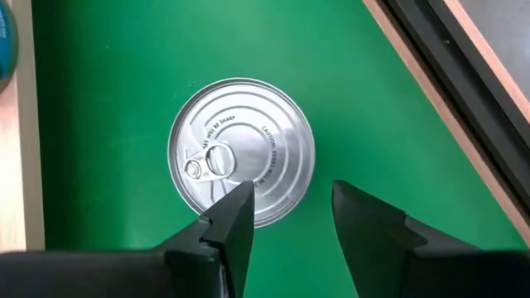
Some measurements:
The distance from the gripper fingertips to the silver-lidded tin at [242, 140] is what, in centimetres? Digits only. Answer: 4.9
